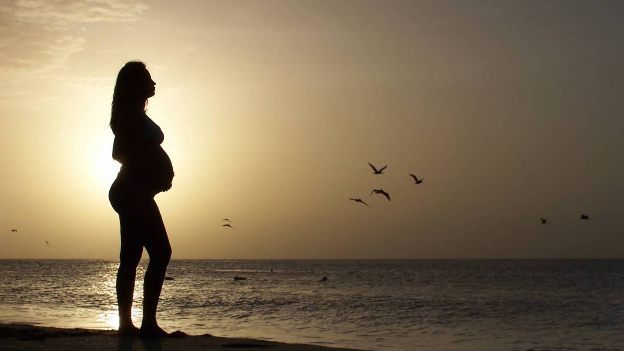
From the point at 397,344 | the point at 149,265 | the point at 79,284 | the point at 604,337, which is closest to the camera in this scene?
the point at 149,265

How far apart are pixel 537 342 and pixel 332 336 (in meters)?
5.77

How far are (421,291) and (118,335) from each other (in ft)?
140

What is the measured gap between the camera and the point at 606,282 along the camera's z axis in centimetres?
6469

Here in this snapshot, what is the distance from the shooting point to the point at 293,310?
82.7 ft

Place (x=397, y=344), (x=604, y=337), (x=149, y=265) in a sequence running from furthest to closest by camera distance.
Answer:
(x=604, y=337) > (x=397, y=344) > (x=149, y=265)

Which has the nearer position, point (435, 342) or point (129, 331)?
point (129, 331)

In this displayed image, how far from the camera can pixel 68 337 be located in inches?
187

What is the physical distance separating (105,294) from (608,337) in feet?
76.2

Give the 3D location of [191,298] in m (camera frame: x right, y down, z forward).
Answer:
(-5.81, 5.93, 30.27)

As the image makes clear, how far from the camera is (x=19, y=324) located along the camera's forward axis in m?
6.38

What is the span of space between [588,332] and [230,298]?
17.6 m

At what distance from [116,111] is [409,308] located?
25.8 meters

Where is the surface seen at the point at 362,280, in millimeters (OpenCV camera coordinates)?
(5380, 11100, 66375)

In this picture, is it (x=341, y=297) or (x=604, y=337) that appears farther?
(x=341, y=297)

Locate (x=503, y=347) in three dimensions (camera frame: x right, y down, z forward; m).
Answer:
(4.85, 4.35, 15.85)

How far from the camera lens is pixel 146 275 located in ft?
15.4

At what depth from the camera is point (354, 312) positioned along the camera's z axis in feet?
83.7

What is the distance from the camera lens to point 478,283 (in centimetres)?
6116

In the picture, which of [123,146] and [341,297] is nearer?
[123,146]

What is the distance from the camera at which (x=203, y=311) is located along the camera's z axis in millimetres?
22734

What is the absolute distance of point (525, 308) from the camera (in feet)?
106

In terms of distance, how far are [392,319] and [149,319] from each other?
19.2 metres
